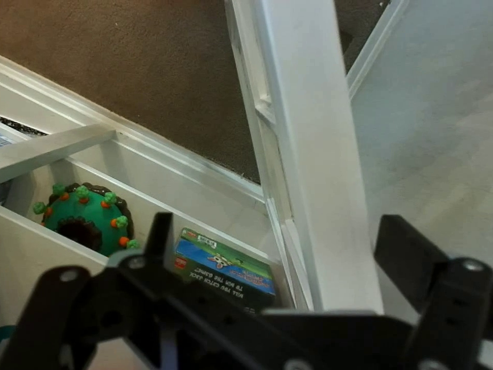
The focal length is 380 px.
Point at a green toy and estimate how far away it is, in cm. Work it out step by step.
Position in the image: (85, 212)
Opposite edges: (50, 195), (133, 235)
Size in the image = sqrt((133 - 50)^2 + (235 - 195)^2) = 92 px
True size: about 18.4 cm
Distance from the camera = focal length * true size / size in the image = 380 * 18.4 / 92 = 76.0 cm
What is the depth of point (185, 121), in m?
1.128
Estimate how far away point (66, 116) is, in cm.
104.9
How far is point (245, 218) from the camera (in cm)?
108.6
